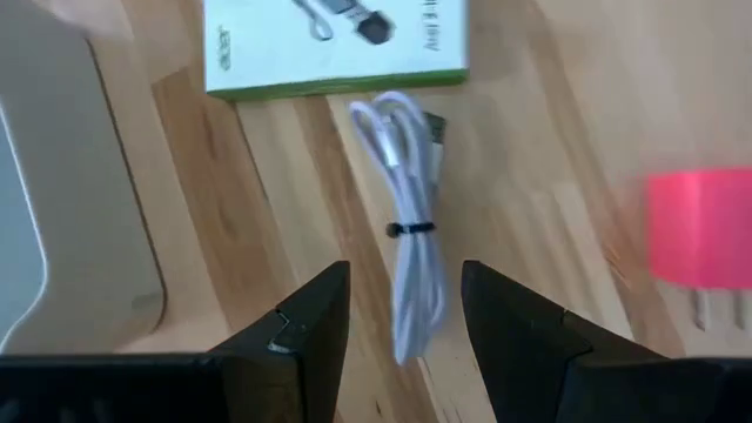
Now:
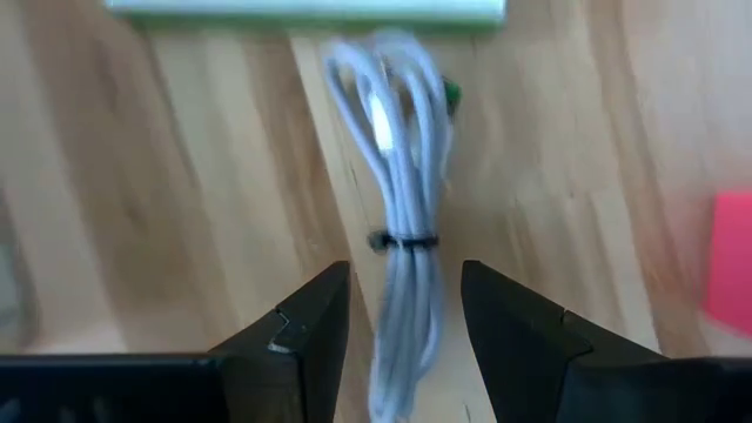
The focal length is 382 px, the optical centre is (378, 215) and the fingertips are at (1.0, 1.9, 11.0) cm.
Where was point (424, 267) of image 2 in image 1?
[424, 245]
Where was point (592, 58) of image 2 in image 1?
[541, 90]
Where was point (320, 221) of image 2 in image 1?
[353, 221]
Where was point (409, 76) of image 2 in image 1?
[401, 114]
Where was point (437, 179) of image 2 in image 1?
[428, 181]
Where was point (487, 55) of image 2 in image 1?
[464, 97]
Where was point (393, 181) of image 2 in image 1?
[399, 186]
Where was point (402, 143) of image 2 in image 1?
[401, 159]
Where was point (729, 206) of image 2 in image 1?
[659, 187]
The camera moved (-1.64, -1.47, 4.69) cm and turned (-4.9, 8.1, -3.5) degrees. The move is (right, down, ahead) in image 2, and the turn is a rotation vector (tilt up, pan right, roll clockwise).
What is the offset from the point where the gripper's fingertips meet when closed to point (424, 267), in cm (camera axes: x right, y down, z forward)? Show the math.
Match in image 1: (424, 245)
Lens distortion: small
With the camera's turn undone = (424, 245) rotated by (4.9, -8.1, 3.5) degrees = (369, 213)
Disparity in x = 369 − 424 = -55 px
Pixels from centre = 369 − 378 = -9 px
Depth = (focal length × move right − pixels from centre × move ahead) / disparity = (382 × (-1.64) − (-9) × 4.69) / (-55) = (-626.48 − (-42.21)) / (-55) = -584.27 / (-55) = 10.6 cm
Right of the camera = (x − centre x) × depth / focal length = (424 − 378) × 10.6 / 382 = 1.3 cm
Down from the camera = (y − centre y) × depth / focal length = (267 − 215) × 10.6 / 382 = 1.4 cm
Offset = (right, down, depth) − fingertips = (1.3, 1.4, 10.6) − (1.0, 1.9, 11.0) = (0.3, -0.5, -0.4) cm
Would the fingertips close on that exact spot? yes
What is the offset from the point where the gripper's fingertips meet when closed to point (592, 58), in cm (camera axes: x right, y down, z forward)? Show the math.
Match in image 1: (541, 90)
Lens distortion: small
With the camera's turn undone = (541, 90) rotated by (4.9, -8.1, 3.5) degrees = (492, 69)
Disparity in x = 492 − 592 = -100 px
Pixels from centre = 492 − 378 = 114 px
Depth = (focal length × move right − pixels from centre × move ahead) / disparity = (382 × (-1.64) − 114 × 4.69) / (-100) = (-626.48 − 534.66) / (-100) = -1161.14 / (-100) = 11.6 cm
Right of the camera = (x − centre x) × depth / focal length = (592 − 378) × 11.6 / 382 = 6.5 cm
Down from the camera = (y − centre y) × depth / focal length = (58 − 215) × 11.6 / 382 = -4.8 cm
Offset = (right, down, depth) − fingertips = (6.5, -4.8, 11.6) − (1.0, 1.9, 11.0) = (5.5, -6.7, 0.6) cm
Would the fingertips close on that exact spot? no
